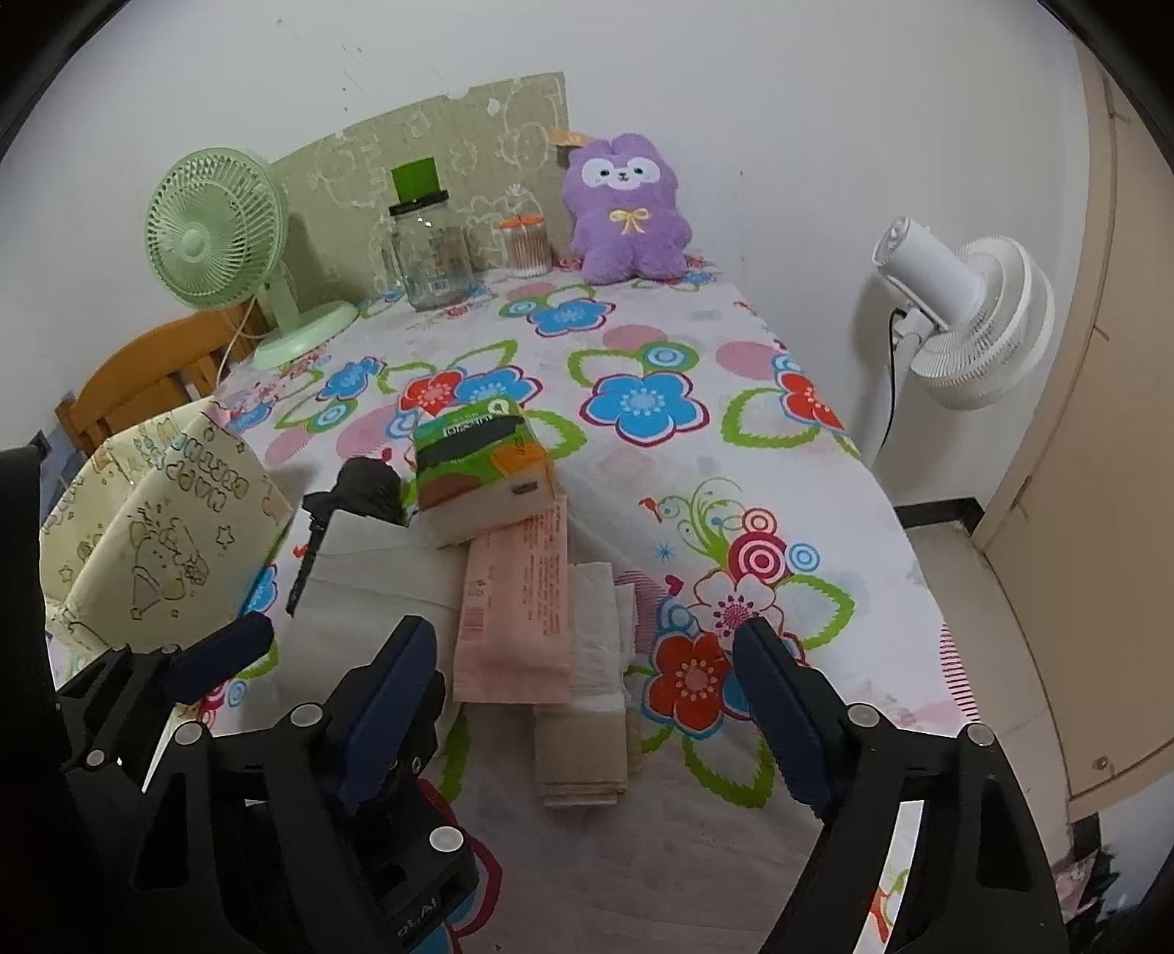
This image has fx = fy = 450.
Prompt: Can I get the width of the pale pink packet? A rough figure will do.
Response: 4 cm

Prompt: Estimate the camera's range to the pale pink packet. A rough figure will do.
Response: 16 cm

